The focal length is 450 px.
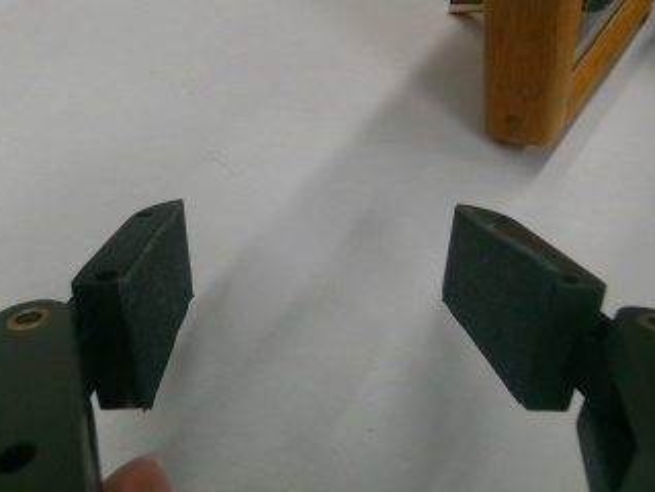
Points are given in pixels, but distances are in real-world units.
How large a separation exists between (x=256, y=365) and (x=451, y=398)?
1.99 inches

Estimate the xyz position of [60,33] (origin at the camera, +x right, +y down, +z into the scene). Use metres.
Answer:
(-0.100, -0.080, 0.158)

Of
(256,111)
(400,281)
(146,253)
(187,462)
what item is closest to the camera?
(146,253)

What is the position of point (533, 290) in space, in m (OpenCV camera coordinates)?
(0.035, 0.008, 0.079)

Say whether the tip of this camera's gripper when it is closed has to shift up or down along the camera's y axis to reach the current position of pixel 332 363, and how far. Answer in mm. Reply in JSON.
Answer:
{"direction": "down", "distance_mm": 35}

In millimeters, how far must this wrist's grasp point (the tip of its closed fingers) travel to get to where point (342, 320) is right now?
30

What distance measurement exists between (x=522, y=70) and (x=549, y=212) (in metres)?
0.045

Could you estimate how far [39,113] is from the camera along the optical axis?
0.460 ft

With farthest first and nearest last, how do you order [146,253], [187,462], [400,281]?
[400,281]
[187,462]
[146,253]

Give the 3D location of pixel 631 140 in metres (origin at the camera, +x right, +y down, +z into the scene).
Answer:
(0.108, -0.038, 0.167)

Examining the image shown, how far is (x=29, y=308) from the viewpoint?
0.065 meters

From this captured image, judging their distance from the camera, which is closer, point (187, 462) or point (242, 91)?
point (187, 462)

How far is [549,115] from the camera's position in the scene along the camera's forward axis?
14.2cm

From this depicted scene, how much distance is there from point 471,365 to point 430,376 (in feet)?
0.039

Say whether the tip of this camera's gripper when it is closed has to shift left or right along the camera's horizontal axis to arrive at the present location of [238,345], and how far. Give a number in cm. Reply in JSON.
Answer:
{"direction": "left", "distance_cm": 1.9}

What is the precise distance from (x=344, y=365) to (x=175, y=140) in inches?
3.52

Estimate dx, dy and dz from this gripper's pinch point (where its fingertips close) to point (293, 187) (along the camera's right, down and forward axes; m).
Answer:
(-0.006, -0.014, 0.032)

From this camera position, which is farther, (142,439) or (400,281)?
(400,281)

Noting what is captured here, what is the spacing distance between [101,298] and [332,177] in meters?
0.091

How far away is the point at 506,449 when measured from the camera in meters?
0.113

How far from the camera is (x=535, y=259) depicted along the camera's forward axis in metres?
0.079

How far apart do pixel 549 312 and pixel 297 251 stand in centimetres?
7.1

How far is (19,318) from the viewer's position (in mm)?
63

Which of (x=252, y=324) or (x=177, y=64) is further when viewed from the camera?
(x=177, y=64)

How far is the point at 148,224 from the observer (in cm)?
8.6

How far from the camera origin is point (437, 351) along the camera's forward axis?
0.122m

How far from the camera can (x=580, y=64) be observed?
15.0cm
